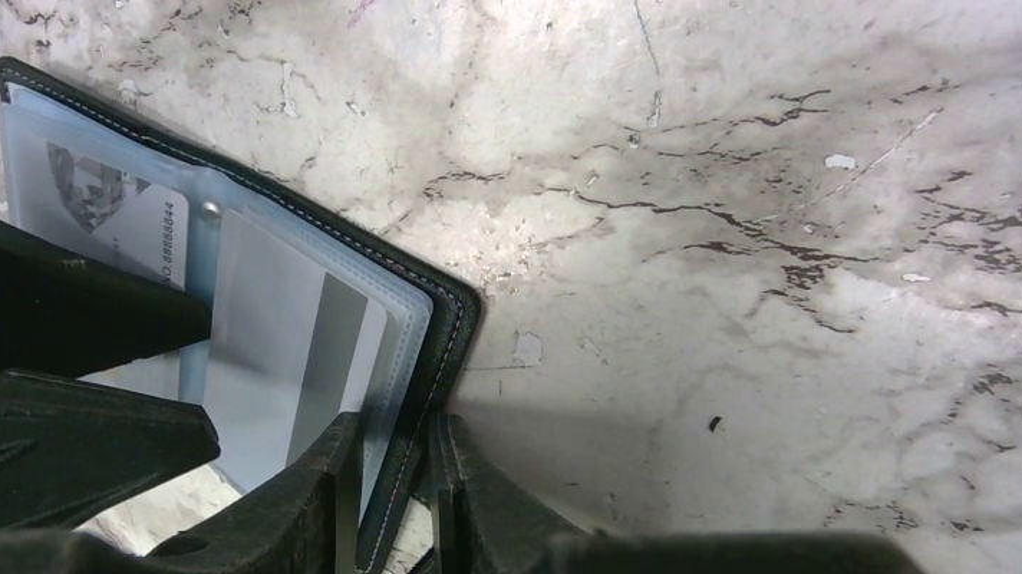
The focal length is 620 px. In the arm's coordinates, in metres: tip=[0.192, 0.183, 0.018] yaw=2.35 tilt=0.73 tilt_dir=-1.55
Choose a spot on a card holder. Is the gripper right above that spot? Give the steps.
Card holder: pixel (343, 323)
Spot straight below the gripper: (401, 423)
Error right in the image ≈ -0.016 m
Error up in the image ≈ 0.022 m
Image right, in the arm's axes = (cos(yaw), sin(yaw)) = (cos(2.35), sin(2.35)) = (-0.703, 0.711)
Image up, in the arm's axes = (-sin(yaw), cos(yaw)) = (-0.711, -0.703)
Move = error right × image right + error up × image up = -0.016 × (-0.703, 0.711) + 0.022 × (-0.711, -0.703) = (-0.004, -0.027) m
New position = tip + move = (0.192, 0.183) + (-0.004, -0.027) = (0.188, 0.156) m
Distance to move = √((-0.004)² + (-0.027)²) = 0.027 m
Lined up (within 0.02 m)? 0.027 ≥ 0.02, so no
